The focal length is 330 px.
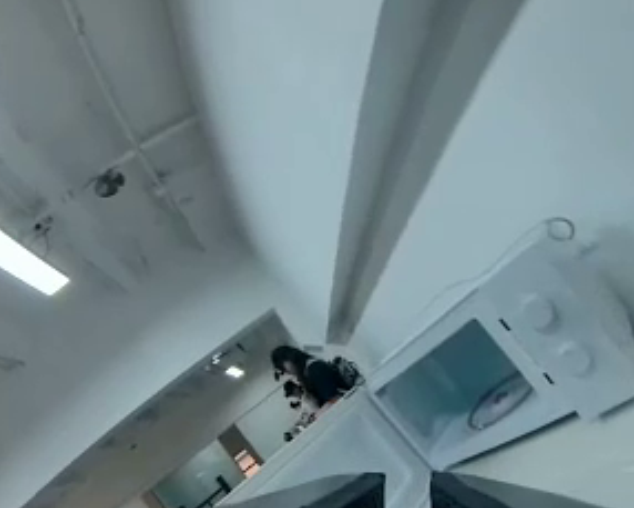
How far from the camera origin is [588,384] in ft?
1.001

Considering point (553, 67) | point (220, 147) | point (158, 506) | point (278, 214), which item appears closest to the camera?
point (553, 67)

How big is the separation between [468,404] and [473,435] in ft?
0.574

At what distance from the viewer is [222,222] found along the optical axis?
3.602 meters

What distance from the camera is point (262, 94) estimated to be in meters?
1.191

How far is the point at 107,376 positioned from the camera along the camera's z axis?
3.231 metres

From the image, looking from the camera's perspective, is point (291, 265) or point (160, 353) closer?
point (291, 265)

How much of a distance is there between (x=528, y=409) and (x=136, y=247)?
11.903 ft

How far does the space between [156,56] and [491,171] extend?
6.748 ft

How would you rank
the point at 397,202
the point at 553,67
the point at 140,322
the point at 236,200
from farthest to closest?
the point at 140,322
the point at 236,200
the point at 397,202
the point at 553,67

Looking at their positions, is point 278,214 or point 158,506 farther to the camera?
point 158,506

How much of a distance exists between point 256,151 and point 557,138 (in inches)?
53.19

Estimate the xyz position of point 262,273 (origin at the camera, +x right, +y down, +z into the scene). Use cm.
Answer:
(-58.4, 20.6, 367.9)

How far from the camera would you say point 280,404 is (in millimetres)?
4776

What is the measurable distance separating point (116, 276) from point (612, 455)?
151.79 inches

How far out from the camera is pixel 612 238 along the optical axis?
471 millimetres

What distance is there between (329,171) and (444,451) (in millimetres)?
843

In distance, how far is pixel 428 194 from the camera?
939mm

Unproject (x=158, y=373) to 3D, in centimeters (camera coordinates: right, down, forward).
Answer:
(-164.7, 114.0, 326.1)

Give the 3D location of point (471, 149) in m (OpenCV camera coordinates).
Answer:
(0.340, -0.252, 0.712)

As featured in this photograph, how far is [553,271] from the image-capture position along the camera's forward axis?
325mm

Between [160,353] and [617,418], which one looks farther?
[160,353]

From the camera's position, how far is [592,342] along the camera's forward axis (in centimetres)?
29.7
